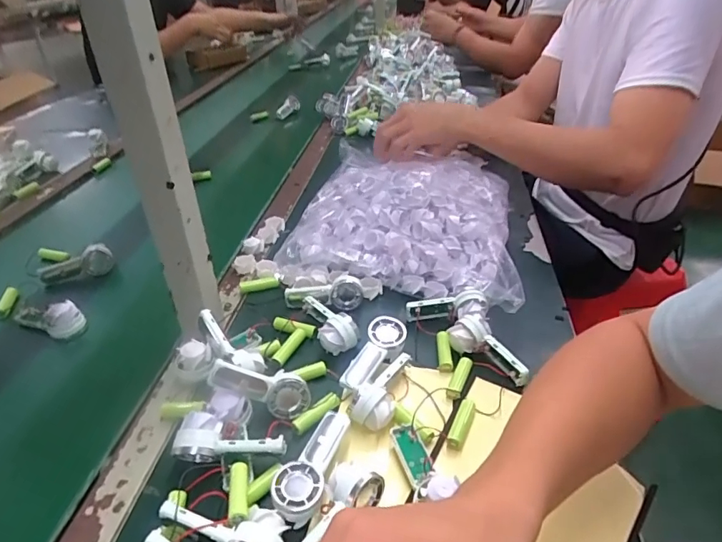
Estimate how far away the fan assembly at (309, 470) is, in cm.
40.2
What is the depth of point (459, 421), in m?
0.447
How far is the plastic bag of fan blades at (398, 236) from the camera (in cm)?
71.3
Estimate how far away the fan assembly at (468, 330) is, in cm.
53.3
